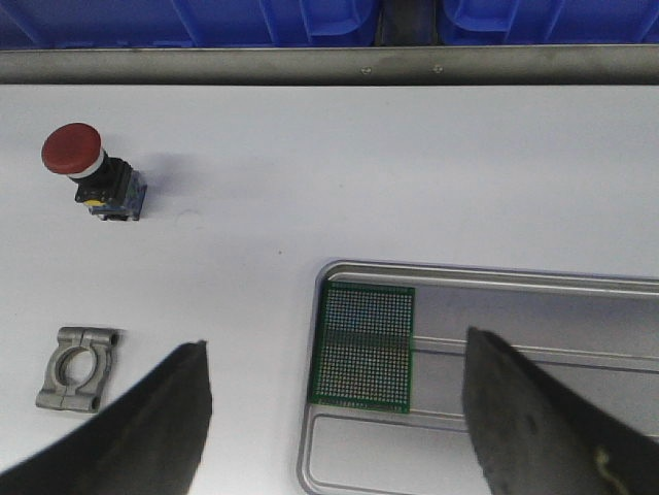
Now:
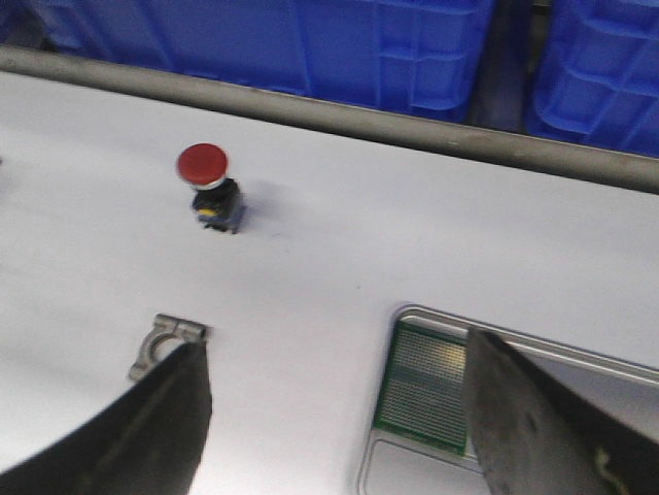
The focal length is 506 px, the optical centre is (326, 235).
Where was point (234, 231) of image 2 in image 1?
[135, 217]
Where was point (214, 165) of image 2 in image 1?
[84, 147]
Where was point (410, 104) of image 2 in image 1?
[309, 34]
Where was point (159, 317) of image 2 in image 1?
[62, 330]
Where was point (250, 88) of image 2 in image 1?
[130, 49]
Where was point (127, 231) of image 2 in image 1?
[19, 238]
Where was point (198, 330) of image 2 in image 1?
[107, 337]
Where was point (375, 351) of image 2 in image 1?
[305, 318]
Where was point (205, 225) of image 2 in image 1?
[101, 217]
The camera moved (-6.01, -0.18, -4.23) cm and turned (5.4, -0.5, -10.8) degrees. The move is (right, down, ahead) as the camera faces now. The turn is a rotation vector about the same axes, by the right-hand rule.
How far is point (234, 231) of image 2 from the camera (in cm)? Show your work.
Match in image 1: (135, 217)
Lens distortion: small
Without the rotation = (135, 217) rotated by (-5.4, 0.5, 10.8) degrees = (143, 230)
Parallax in x = 143 - 234 = -91 px
Pixels from centre = 143 - 326 = -183 px
Depth = (focal length * move right - pixels from centre * move ahead) / parallax = (506 * (-6.01) - (-183) * (-4.23)) / (-91) = (-3041.06 - 774.09) / (-91) = -3815.15 / (-91) = 41.9 cm
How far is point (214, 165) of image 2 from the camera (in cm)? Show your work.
Match in image 1: (84, 147)
Lens distortion: small
Without the rotation = (84, 147) rotated by (-5.4, 0.5, 10.8) degrees = (109, 153)
Parallax in x = 109 - 214 = -105 px
Pixels from centre = 109 - 326 = -217 px
Depth = (focal length * move right - pixels from centre * move ahead) / parallax = (506 * (-6.01) - (-217) * (-4.23)) / (-105) = (-3041.06 - 917.91) / (-105) = -3958.97 / (-105) = 37.7 cm
